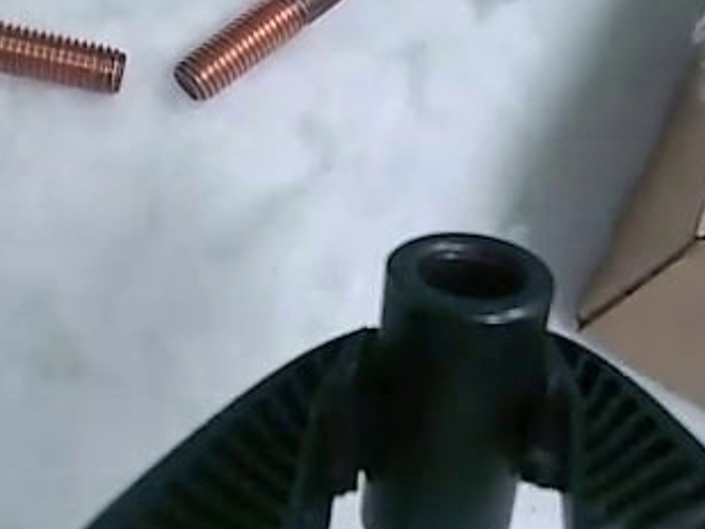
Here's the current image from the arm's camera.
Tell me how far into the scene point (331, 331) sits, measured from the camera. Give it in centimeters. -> about 20 cm
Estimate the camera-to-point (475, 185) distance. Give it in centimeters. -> about 21 cm
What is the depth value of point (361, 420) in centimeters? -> about 13 cm
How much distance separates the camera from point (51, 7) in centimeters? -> about 21 cm
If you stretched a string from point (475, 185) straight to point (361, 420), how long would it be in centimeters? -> about 10 cm
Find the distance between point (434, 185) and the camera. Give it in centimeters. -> about 21 cm
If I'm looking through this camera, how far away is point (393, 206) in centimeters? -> about 21 cm
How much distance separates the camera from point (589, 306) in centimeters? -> about 21 cm
